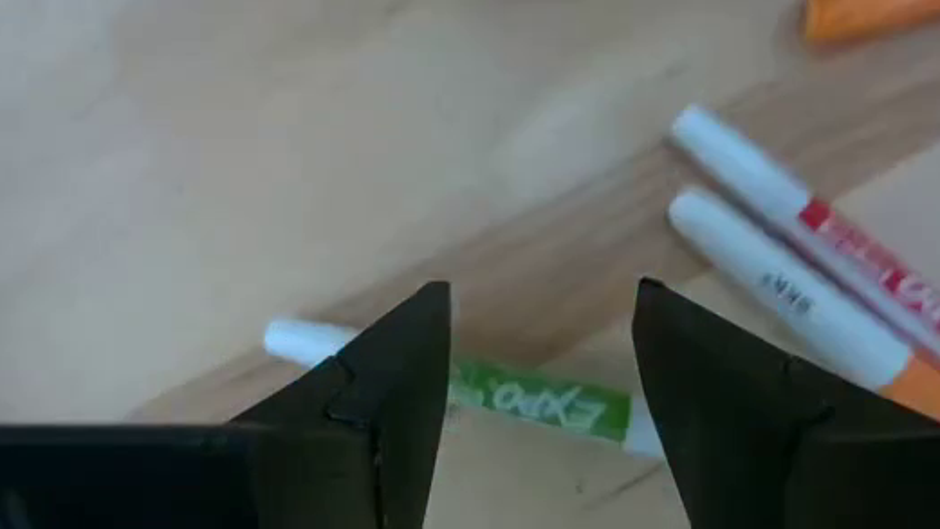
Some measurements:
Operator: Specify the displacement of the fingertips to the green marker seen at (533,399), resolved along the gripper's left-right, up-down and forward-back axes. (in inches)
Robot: You'd move 0.1 inches to the left, 0.8 inches down and 0.1 inches forward.
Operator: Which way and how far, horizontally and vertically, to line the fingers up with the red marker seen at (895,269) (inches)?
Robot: 2.6 inches to the right and 0.3 inches up, then it's aligned.
